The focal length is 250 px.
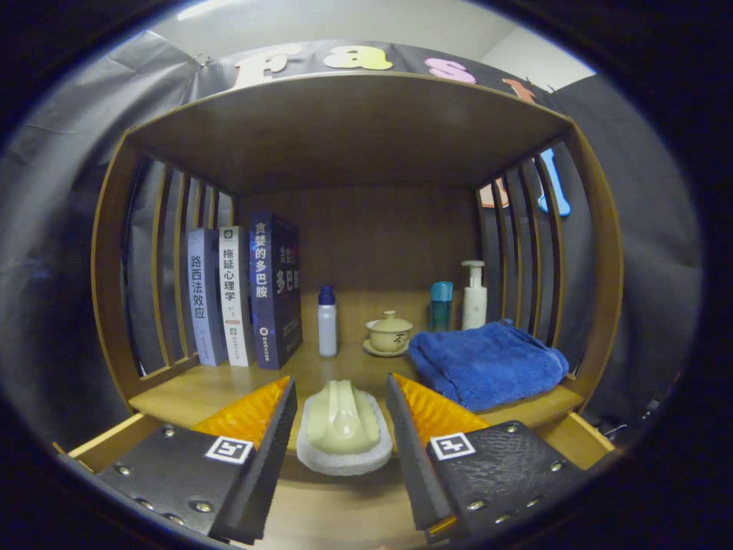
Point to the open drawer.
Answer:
[108,447]

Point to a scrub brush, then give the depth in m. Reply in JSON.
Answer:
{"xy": [343, 428], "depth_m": 0.148}

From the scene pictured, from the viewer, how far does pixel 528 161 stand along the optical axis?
0.997ft

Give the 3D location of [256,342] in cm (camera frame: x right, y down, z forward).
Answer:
(-16.4, 11.7, 34.0)

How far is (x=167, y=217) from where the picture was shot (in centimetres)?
49.3

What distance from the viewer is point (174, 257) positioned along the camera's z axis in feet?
0.980

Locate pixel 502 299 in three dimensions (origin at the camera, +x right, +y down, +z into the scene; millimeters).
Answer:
(250, 49, 410)

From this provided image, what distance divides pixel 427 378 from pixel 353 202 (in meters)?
0.416

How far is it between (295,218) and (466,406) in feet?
1.620

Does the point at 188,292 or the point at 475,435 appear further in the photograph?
the point at 188,292

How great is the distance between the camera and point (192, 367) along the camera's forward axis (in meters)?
0.298

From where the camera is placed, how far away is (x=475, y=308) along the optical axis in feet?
1.407

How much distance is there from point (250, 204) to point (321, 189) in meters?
0.166

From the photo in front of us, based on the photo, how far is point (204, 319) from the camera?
12.73 inches

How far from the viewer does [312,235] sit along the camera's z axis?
51.4cm

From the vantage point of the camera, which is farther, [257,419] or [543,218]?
[543,218]

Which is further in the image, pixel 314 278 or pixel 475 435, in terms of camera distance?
pixel 314 278

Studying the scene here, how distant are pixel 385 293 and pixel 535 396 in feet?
1.209

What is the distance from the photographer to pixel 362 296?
51.6cm
